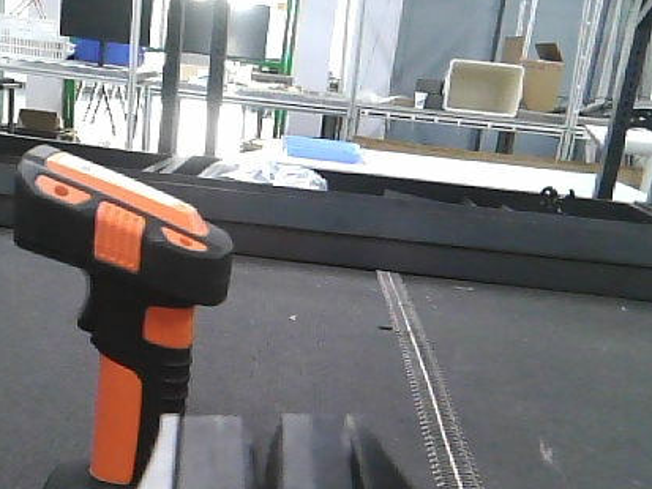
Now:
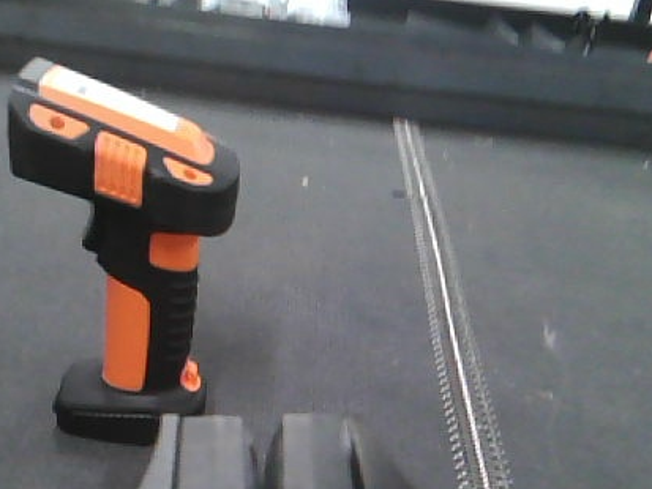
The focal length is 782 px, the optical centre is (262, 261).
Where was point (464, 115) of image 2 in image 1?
[445, 265]
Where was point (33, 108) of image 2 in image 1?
[40, 178]
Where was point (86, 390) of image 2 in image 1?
[71, 485]
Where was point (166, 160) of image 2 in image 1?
[164, 229]
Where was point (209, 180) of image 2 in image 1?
[204, 248]
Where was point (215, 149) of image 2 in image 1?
[209, 227]
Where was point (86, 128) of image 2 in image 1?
[88, 197]
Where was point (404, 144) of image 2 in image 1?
[388, 288]
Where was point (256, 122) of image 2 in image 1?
[244, 269]
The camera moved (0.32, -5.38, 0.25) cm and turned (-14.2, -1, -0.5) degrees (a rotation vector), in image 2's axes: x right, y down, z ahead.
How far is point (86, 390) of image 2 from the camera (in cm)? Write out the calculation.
Same point in image 1: (71, 485)
Lens distortion: small
Corrected for the turn = (71, 485) rotated by (14.2, 1, 0.5) degrees = (91, 283)
Parallax in y = 283 - 390 = -107 px
Pixels from centre = 283 - 261 = 22 px
Depth = (focal length * move down - pixels from centre * move ahead) / parallax = (782 * (-5.38) - 22 * 0.25) / (-107) = (-4207.16 - 5.5) / (-107) = -4212.66 / (-107) = 39.4 cm
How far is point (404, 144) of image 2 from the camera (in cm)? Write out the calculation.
Same point in image 1: (388, 288)
Lens distortion: small
Corrected for the turn = (388, 288) rotated by (14.2, 1, 0.5) degrees = (406, 93)
Parallax in y = 93 - 144 = -51 px
Pixels from centre = 93 - 261 = -168 px
Depth = (focal length * move down - pixels from centre * move ahead) / parallax = (782 * (-5.38) - (-168) * 0.25) / (-51) = (-4207.16 - (-42)) / (-51) = -4165.16 / (-51) = 81.7 cm
